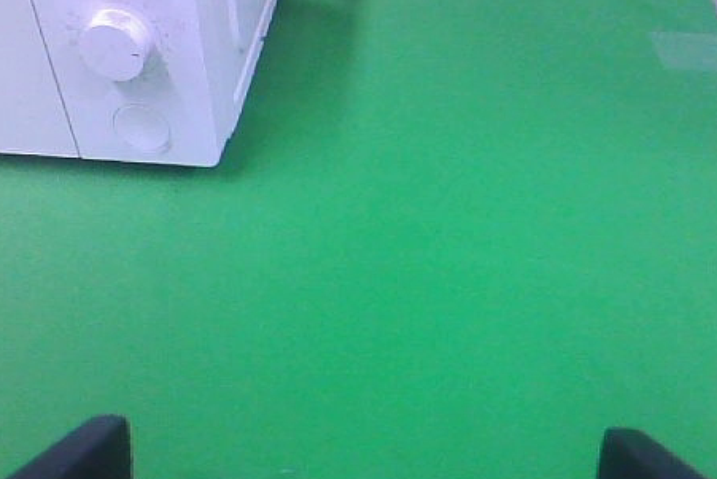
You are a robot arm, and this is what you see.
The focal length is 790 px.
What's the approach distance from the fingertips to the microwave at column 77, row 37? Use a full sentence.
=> Measured along the approach axis, the fingertips are short of the microwave at column 77, row 37 by 37.3 centimeters.
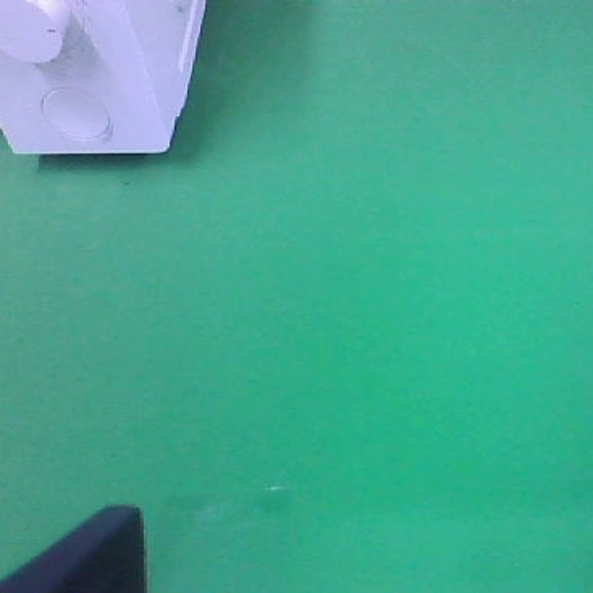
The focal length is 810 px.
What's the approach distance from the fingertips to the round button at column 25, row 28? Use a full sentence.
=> Measured along the approach axis, the fingertips are short of the round button at column 25, row 28 by 31.4 centimeters.
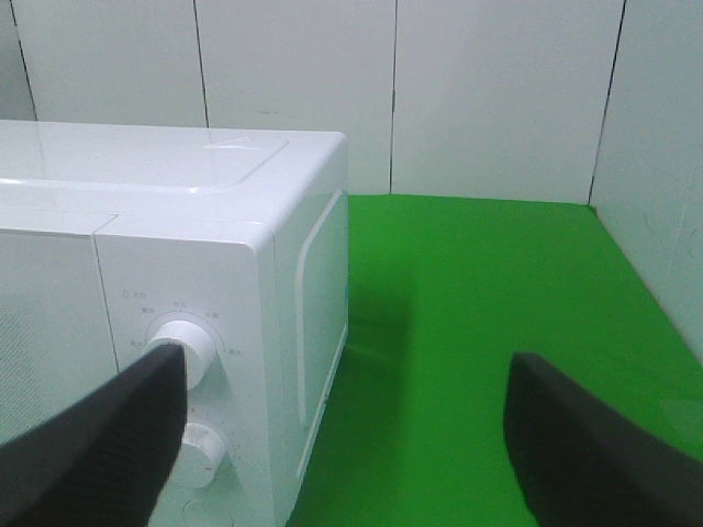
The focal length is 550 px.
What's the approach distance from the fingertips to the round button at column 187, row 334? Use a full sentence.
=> Measured along the approach axis, the fingertips are short of the round button at column 187, row 334 by 16.9 centimeters.
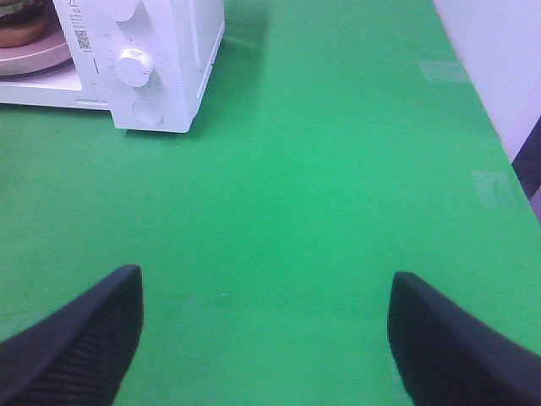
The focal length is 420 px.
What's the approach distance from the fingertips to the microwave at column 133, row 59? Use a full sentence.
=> Measured along the approach axis, the fingertips are short of the microwave at column 133, row 59 by 35.4 centimeters.
